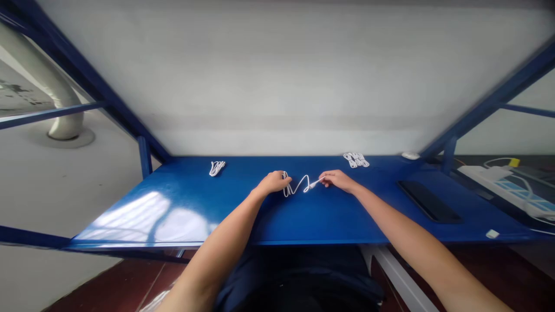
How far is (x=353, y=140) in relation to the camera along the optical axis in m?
0.59

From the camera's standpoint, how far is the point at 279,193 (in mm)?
433

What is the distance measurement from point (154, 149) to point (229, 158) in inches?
11.32

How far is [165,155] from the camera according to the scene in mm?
592

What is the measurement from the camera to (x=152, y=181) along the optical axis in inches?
19.44

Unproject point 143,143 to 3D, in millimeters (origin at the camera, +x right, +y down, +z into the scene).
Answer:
(-528, -62, 531)

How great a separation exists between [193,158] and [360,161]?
705 millimetres

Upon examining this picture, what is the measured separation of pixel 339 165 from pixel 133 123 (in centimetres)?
78.5

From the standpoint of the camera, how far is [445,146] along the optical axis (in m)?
0.58

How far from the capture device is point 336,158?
1.989ft

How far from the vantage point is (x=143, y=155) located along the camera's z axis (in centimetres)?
53.9

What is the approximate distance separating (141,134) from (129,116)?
85 mm

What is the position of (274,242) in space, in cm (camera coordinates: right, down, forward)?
(-1.9, 30.2, 36.8)

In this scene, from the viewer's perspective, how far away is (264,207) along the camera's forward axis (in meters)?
0.40

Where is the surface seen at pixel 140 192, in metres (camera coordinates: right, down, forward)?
(-0.468, 0.161, 0.460)

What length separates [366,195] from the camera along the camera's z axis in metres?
0.37

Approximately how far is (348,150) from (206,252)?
0.63 metres

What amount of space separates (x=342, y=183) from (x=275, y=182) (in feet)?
0.61
